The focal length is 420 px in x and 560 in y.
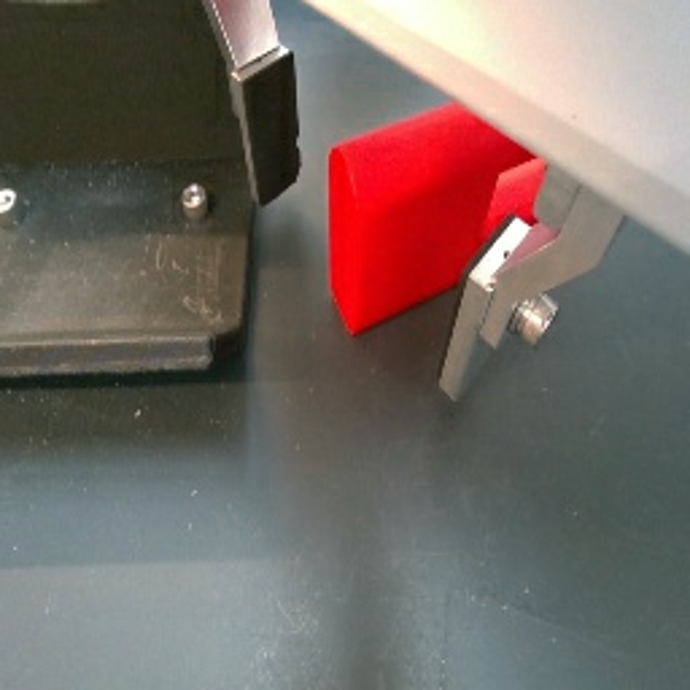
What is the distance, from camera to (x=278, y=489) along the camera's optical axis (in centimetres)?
12.8

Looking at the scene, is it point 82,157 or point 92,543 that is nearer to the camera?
point 92,543

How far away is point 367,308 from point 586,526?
0.083 m

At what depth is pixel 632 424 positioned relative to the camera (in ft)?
0.452

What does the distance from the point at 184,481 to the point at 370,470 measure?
0.188 feet

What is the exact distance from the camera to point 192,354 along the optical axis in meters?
0.105

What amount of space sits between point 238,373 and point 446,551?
7.9cm

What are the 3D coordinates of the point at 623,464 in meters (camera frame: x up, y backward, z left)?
(-0.028, -0.132, -0.091)

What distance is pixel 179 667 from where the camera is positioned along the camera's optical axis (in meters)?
0.107

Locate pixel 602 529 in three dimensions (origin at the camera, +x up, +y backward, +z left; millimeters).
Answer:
(-41, -123, -78)

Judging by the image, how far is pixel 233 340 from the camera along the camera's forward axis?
0.145 m

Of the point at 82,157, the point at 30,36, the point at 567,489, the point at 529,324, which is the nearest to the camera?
the point at 529,324

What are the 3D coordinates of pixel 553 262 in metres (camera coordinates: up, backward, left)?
(0.014, -0.093, -0.048)

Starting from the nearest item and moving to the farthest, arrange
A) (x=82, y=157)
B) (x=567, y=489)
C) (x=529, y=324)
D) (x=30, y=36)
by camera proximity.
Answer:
(x=529, y=324)
(x=567, y=489)
(x=30, y=36)
(x=82, y=157)

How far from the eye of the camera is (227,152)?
0.183 m

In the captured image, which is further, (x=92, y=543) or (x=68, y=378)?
(x=68, y=378)

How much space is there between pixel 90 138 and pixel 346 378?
0.133 m

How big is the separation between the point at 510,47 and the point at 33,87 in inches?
7.02

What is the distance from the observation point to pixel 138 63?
15.7cm

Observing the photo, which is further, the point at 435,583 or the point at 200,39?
the point at 200,39

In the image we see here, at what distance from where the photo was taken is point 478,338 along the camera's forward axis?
11.5 cm

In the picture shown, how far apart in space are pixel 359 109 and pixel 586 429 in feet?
0.499

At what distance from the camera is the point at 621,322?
15.6 centimetres
